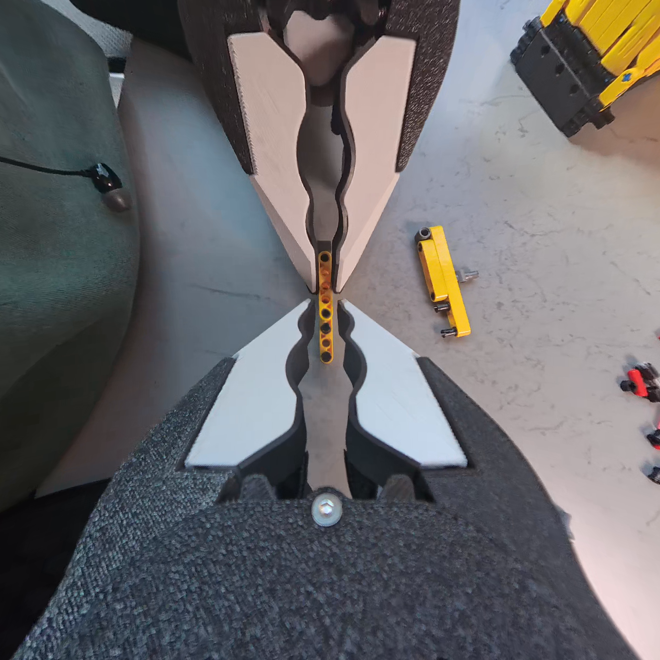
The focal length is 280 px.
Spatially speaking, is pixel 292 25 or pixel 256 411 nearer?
pixel 256 411

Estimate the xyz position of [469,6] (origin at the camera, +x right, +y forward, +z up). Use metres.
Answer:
(0.104, 0.207, 0.242)

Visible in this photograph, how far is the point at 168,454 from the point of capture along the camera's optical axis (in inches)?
2.54

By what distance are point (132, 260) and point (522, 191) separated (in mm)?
248

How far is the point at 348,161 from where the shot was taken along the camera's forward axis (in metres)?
0.12

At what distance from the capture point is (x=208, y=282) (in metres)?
0.17

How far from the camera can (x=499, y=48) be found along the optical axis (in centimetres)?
20.3

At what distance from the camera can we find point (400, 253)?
179mm

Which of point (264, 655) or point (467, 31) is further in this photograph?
point (467, 31)

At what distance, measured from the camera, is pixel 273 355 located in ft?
0.31

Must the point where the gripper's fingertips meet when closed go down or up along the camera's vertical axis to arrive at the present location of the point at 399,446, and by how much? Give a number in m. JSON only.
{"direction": "down", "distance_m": 0.043}

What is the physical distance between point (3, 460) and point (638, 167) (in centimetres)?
41.4

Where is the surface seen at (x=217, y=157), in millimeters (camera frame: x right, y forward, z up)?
(-74, 180, 112)

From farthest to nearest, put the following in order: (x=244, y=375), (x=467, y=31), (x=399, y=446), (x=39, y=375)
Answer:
(x=467, y=31), (x=39, y=375), (x=244, y=375), (x=399, y=446)

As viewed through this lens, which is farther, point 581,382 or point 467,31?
point 467,31

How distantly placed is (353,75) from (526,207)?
0.499 feet

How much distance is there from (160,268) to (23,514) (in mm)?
141

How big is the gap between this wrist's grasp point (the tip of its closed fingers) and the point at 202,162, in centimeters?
12.8

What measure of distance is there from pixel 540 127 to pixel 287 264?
0.20 metres

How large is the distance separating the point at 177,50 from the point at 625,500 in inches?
15.79

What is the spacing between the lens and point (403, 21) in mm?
94

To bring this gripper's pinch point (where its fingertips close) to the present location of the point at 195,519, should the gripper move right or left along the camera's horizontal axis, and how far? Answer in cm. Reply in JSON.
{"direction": "left", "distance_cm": 2.4}

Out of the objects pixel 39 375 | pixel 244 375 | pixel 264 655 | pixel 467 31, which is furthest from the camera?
pixel 467 31

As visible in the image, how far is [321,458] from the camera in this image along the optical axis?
0.522ft

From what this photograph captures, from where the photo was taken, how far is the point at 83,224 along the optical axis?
133 mm

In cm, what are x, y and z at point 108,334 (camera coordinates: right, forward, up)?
(-11.7, 14.6, -0.2)

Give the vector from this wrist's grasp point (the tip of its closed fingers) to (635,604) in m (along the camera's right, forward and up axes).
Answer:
(0.174, 0.005, -0.170)
